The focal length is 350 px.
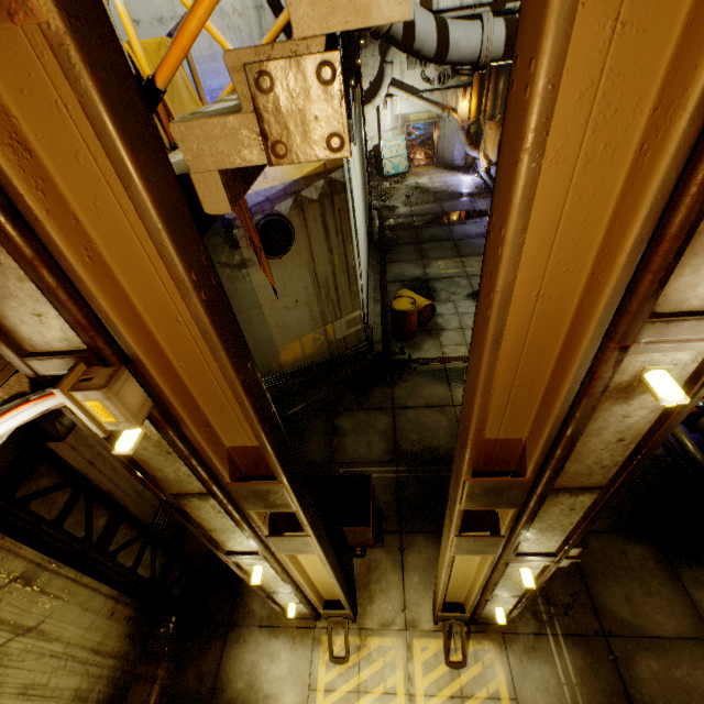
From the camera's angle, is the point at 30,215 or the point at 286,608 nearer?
the point at 30,215

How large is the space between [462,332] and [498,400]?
903 centimetres

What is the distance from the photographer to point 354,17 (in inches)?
59.4

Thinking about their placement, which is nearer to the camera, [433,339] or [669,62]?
[669,62]

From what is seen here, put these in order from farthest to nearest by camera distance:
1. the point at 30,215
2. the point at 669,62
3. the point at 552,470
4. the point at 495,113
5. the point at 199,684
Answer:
the point at 495,113 > the point at 199,684 > the point at 552,470 > the point at 30,215 > the point at 669,62

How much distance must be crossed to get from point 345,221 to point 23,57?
253 inches

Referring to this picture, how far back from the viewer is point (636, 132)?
1183 mm

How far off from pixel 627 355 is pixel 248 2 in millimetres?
6147

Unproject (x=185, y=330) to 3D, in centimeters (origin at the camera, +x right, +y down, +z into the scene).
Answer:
(-88, -11, 186)

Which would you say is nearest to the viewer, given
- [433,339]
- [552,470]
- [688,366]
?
[688,366]

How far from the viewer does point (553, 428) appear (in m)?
2.03

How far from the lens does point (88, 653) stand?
458 centimetres

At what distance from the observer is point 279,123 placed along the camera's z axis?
5.76 ft

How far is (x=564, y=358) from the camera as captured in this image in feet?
5.84

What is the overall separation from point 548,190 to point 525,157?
294 mm

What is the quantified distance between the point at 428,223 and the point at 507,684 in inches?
630

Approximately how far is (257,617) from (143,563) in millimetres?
2344

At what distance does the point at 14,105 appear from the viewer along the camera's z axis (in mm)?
1202

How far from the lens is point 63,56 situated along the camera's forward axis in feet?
3.20

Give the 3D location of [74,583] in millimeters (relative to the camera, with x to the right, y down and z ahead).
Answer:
(-3501, 2919, 4438)

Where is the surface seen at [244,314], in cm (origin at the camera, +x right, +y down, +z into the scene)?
(-216, -76, 709)

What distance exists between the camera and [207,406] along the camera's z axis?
230cm

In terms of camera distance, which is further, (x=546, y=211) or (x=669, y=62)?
(x=546, y=211)
